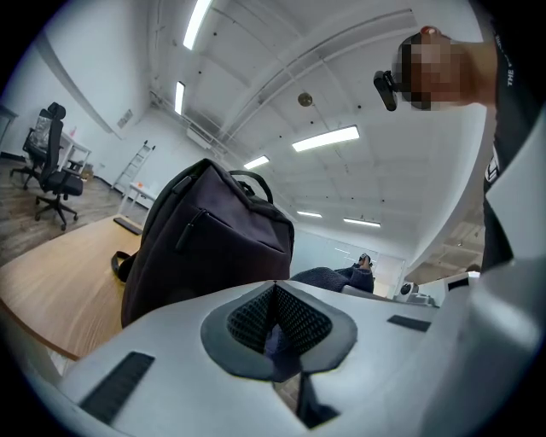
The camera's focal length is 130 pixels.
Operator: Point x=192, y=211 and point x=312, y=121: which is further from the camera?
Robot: point x=312, y=121
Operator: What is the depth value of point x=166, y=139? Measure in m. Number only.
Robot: 3.18
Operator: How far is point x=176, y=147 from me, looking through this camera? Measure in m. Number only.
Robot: 3.44
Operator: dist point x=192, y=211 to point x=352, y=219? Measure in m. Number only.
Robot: 4.62
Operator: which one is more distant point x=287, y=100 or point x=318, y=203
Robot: point x=318, y=203
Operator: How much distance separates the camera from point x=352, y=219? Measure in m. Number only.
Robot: 3.89
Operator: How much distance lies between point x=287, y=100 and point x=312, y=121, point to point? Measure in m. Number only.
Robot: 0.72
